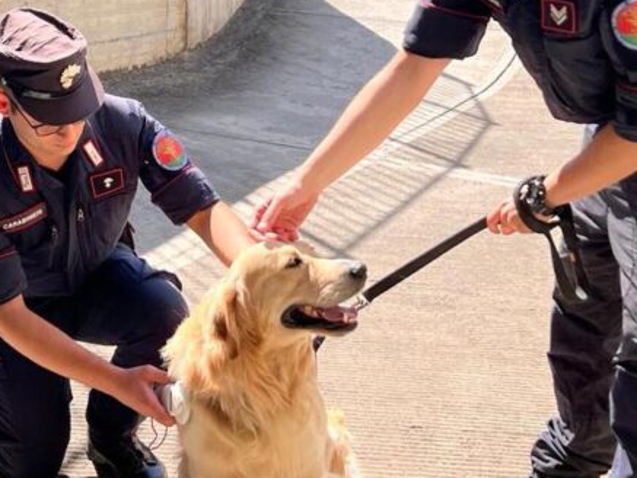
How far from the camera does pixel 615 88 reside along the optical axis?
7.88 feet

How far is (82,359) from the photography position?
118 inches

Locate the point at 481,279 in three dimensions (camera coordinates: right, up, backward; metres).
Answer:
(0.72, -0.18, -5.02)

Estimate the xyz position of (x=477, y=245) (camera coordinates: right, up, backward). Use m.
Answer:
(0.75, -0.03, -5.37)

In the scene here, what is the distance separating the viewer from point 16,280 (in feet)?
9.99

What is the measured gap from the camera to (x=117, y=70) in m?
7.50

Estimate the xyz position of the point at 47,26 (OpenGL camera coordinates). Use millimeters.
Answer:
(-736, 576, -3116)

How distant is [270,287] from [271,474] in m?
0.52

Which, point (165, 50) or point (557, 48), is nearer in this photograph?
point (557, 48)

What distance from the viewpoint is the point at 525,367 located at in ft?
14.0

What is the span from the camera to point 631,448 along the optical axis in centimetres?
271

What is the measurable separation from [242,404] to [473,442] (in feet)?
3.71

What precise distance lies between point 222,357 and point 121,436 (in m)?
0.73

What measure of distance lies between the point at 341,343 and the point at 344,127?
4.80ft

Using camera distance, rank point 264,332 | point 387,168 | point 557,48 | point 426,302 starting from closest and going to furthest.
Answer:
point 557,48 → point 264,332 → point 426,302 → point 387,168

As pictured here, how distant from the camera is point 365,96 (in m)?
3.10

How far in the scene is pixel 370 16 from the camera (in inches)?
381

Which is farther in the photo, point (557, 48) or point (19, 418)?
point (19, 418)

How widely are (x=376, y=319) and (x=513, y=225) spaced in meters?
1.91

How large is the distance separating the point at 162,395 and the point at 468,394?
4.68 ft

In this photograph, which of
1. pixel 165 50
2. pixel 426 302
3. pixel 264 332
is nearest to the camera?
pixel 264 332

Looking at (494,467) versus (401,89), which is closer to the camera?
(401,89)

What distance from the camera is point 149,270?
3544 millimetres
